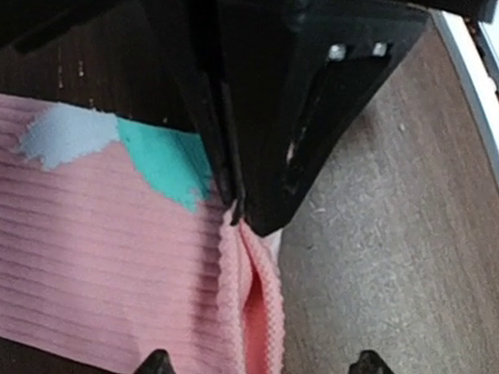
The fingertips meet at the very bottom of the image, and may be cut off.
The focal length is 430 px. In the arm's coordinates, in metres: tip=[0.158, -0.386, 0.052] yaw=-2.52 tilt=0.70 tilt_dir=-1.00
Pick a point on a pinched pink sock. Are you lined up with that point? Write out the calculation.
Pinched pink sock: pixel (56, 226)
Where the gripper would land if lowered straight down: (260, 356)
Gap right in the image ≈ -0.067 m
Gap up in the image ≈ 0.037 m
Image right, in the arm's axes = (cos(yaw), sin(yaw)) = (cos(-2.52), sin(-2.52)) = (-0.813, -0.582)
Image up, in the arm's axes = (-sin(yaw), cos(yaw)) = (0.582, -0.813)
Move = gap right × image right + gap up × image up = -0.067 × (-0.813, -0.582) + 0.037 × (0.582, -0.813) = (0.076, 0.009) m
New position = tip + move = (0.158, -0.386) + (0.076, 0.009) = (0.234, -0.377) m
Length of the move = √(0.076² + 0.009²) = 0.077 m
Lined up (within 0.02 m)? 0.077 ≥ 0.02, so no
